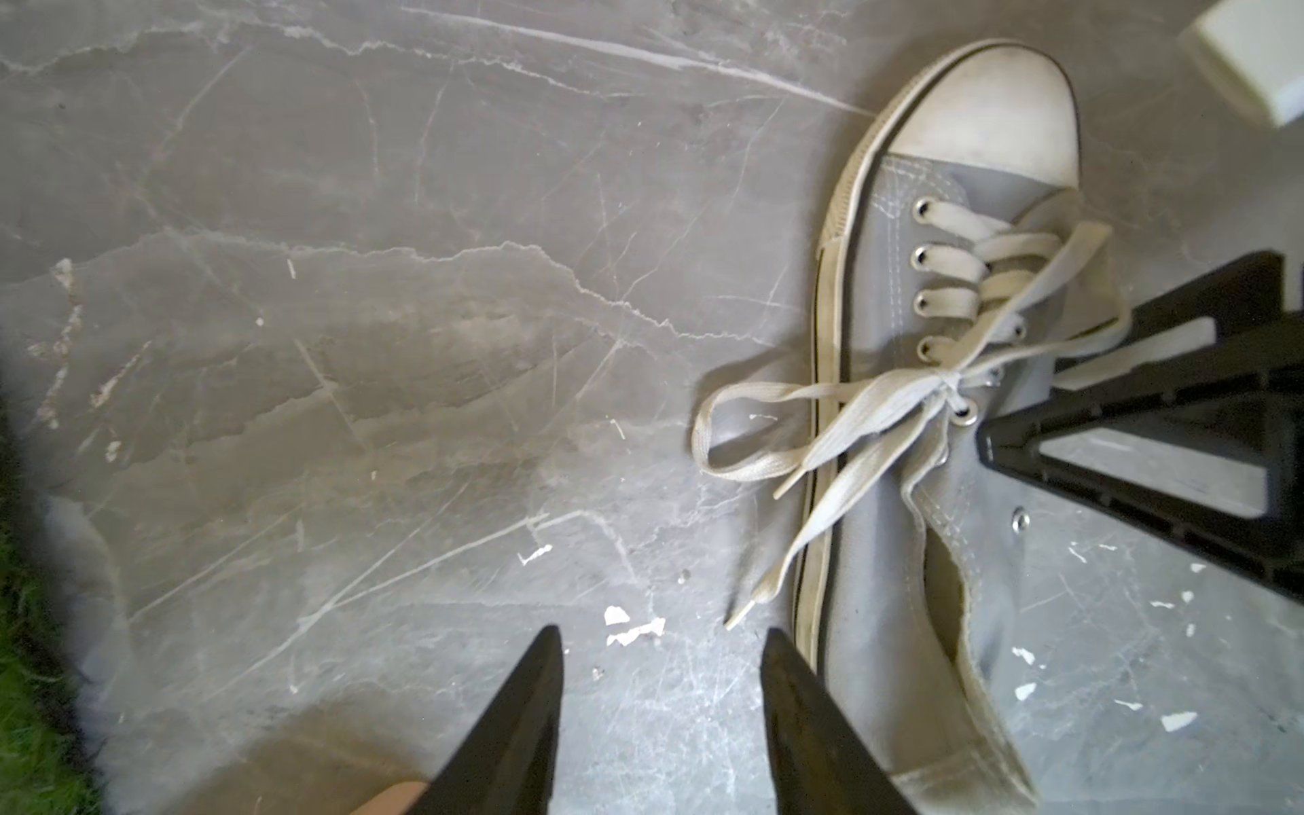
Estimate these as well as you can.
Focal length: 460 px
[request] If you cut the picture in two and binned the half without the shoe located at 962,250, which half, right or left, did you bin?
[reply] left
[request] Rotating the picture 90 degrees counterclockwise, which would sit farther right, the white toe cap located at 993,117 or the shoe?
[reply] the shoe
